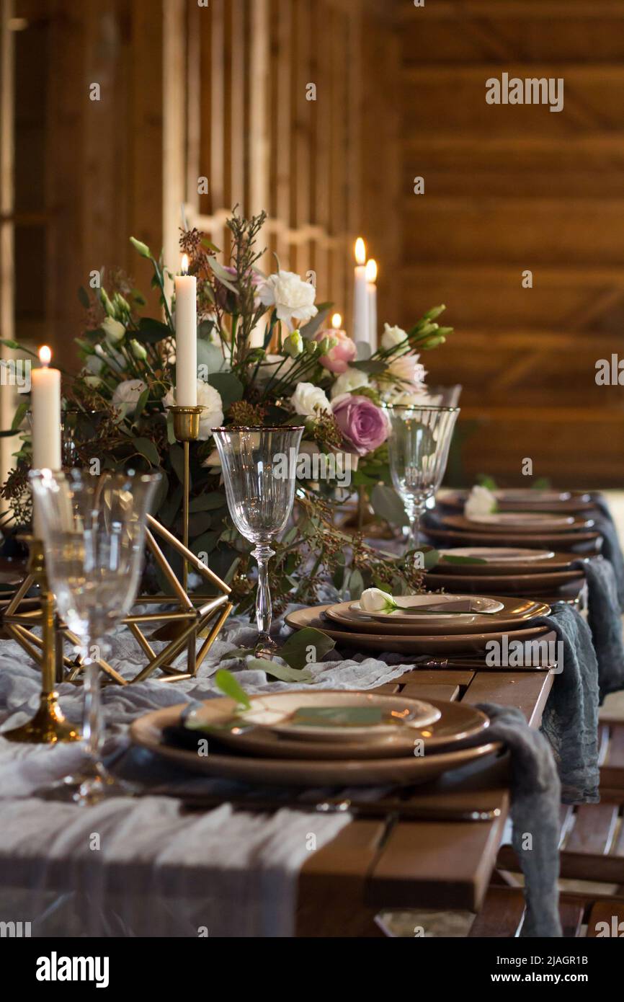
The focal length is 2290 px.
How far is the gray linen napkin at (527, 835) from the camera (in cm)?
195.4
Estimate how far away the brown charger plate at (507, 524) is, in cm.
332.0
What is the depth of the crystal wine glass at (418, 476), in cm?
271.7
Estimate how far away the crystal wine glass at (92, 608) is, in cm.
195.1
